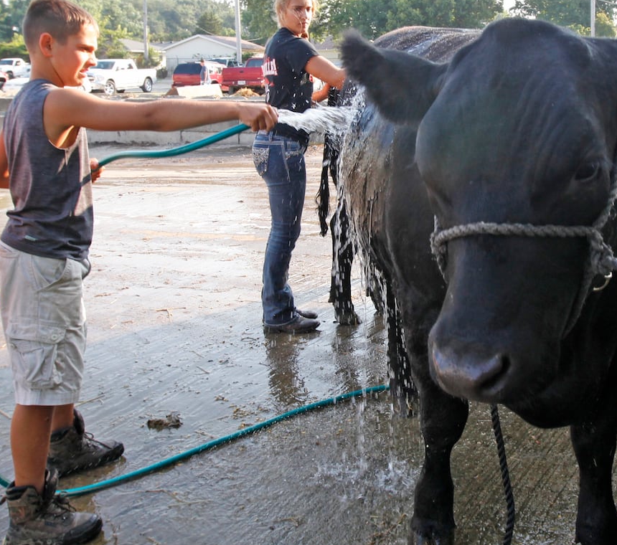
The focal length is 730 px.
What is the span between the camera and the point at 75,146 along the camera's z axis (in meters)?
2.80

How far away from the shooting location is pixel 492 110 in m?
1.71

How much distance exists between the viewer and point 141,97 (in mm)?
26430

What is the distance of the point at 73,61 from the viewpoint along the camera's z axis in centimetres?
278

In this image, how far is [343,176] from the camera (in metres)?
3.39

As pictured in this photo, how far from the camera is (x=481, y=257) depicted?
1655 mm

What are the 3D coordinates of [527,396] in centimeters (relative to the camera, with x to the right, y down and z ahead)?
(51, 29, 168)

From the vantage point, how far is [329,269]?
6215 millimetres

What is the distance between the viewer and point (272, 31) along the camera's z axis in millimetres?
60682

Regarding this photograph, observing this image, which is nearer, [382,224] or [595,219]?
[595,219]

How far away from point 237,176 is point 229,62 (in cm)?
4061

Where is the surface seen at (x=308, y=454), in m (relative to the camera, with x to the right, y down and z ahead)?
(0.00, 0.82, 3.26)

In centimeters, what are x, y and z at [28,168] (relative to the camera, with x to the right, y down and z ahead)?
(-101, -38, 268)

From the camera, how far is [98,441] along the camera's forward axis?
329 centimetres

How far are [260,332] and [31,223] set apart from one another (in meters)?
2.26

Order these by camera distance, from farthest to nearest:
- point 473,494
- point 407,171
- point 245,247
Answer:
point 245,247 > point 473,494 > point 407,171

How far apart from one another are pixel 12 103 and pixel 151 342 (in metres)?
2.15

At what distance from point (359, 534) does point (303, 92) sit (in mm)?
2919

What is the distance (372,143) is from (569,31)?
1.07 metres

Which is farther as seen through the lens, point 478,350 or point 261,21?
point 261,21

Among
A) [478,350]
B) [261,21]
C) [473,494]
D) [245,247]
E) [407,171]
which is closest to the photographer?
[478,350]

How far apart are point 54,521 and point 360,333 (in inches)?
100

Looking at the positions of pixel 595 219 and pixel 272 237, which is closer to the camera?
pixel 595 219
